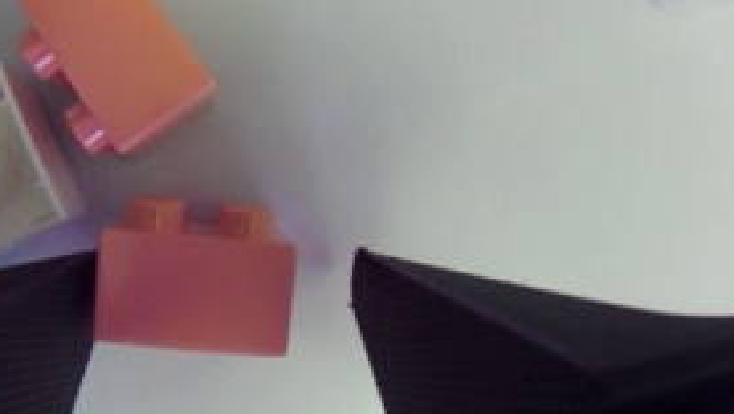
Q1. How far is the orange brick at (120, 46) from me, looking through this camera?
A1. 0.086m.

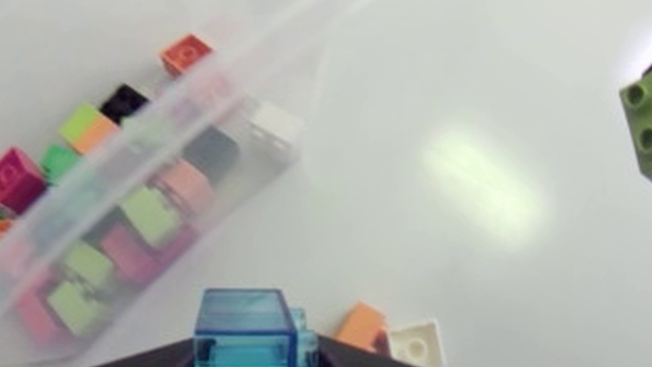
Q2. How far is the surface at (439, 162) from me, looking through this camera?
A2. 0.335m.

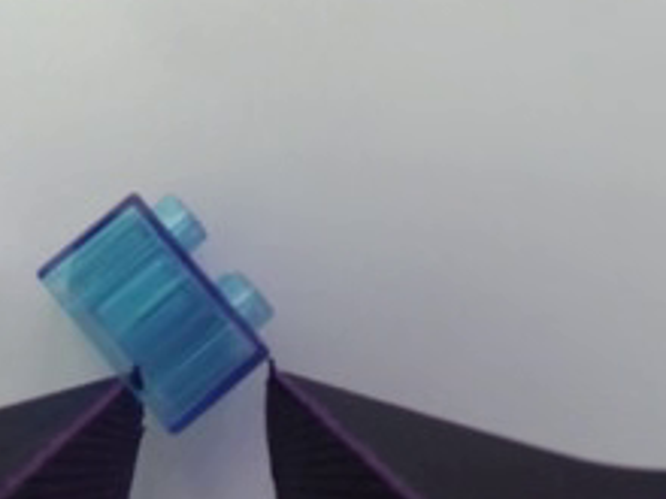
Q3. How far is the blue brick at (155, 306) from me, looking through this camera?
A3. 0.095m.

